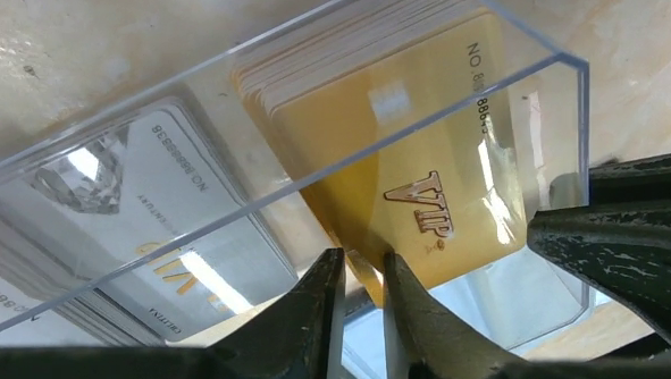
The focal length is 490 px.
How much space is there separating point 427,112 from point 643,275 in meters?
0.059

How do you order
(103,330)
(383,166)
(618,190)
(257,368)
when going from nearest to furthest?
1. (257,368)
2. (618,190)
3. (383,166)
4. (103,330)

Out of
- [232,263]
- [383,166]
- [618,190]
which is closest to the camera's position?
[618,190]

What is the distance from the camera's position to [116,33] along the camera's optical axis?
4.80 inches

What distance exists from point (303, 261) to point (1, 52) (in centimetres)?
11.5

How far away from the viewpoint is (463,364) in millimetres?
69

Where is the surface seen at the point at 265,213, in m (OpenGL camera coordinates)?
(-0.024, -0.008, -0.170)

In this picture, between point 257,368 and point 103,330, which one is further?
point 103,330

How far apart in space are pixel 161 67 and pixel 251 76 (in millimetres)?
26

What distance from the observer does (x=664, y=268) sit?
9.2cm

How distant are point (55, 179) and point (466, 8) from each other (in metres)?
0.113

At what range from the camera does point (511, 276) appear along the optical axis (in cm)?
22.1

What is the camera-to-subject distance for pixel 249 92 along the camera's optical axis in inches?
4.60

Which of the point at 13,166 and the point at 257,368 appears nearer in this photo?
the point at 257,368

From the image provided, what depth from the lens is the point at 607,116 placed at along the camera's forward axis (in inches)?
7.07

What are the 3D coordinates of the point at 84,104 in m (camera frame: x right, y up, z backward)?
(-0.065, 0.022, -0.131)

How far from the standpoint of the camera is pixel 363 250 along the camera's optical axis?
14.3 cm

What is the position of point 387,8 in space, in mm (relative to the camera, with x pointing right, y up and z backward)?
(13, 44, -119)

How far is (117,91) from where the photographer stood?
0.430ft

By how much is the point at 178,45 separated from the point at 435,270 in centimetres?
10.0

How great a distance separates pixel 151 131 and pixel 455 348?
0.096m

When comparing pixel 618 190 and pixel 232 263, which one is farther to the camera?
pixel 232 263

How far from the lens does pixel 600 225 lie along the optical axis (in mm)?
99
